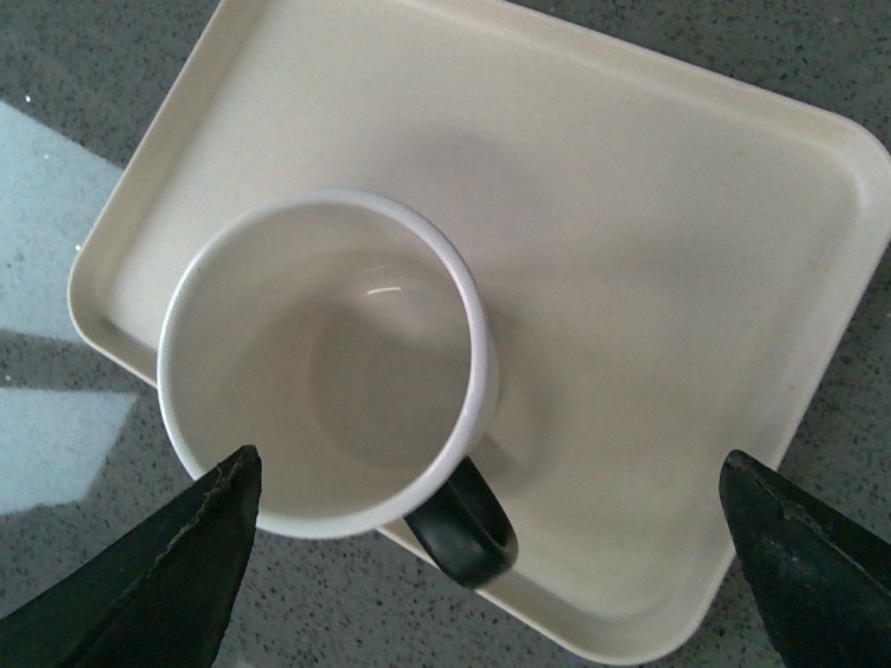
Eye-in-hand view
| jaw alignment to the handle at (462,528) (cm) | left by 0, down by 5 |
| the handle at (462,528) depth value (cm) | 15 |
